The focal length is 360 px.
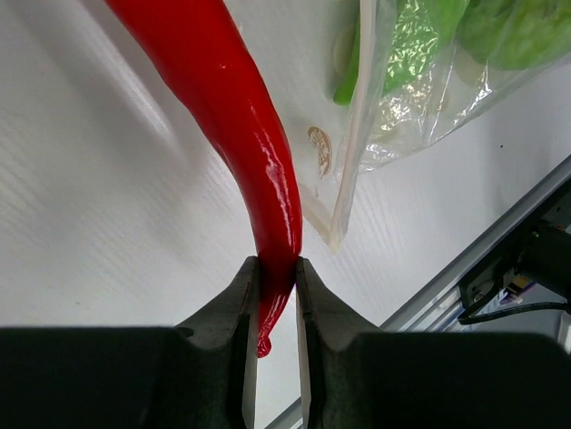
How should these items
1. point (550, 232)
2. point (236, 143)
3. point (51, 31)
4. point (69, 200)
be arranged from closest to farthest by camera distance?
1. point (236, 143)
2. point (51, 31)
3. point (69, 200)
4. point (550, 232)

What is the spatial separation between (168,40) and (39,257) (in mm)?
133

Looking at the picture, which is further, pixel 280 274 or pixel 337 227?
pixel 337 227

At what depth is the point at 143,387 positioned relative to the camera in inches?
1.23

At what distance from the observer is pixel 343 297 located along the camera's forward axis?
0.931ft

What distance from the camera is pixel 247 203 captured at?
0.117 metres

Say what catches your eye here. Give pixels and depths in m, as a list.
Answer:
- red pepper (240,116): 0.091 m

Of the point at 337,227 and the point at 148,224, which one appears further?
the point at 337,227

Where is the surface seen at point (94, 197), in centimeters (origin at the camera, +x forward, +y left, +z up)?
(16.1, 8.7, 0.8)

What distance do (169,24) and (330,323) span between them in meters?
0.073

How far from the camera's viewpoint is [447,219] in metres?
0.310

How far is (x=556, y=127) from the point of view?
1.096 ft

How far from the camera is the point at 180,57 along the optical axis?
0.262 ft

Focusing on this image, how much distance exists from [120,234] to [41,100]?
0.219ft

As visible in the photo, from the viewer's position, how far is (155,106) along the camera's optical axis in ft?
0.516

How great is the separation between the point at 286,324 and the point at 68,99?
7.74 inches

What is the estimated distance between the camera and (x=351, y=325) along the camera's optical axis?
0.252 ft

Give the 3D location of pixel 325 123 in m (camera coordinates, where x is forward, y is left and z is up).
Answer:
(0.204, -0.023, 0.052)
